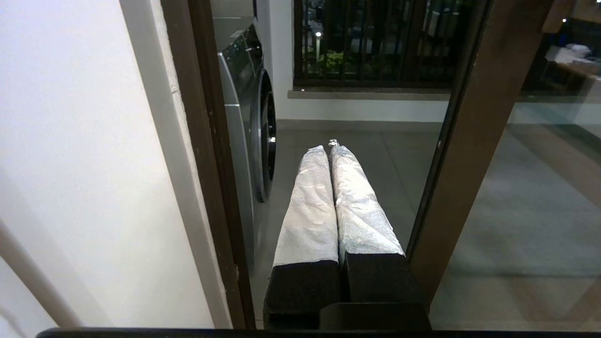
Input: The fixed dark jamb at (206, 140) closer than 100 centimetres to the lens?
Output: Yes
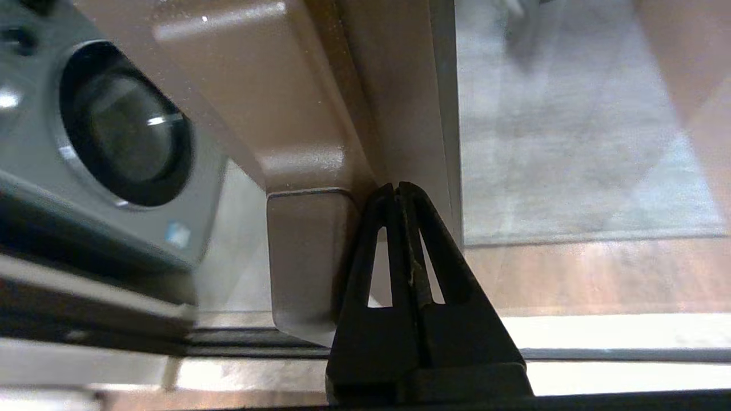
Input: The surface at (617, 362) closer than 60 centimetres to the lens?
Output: No
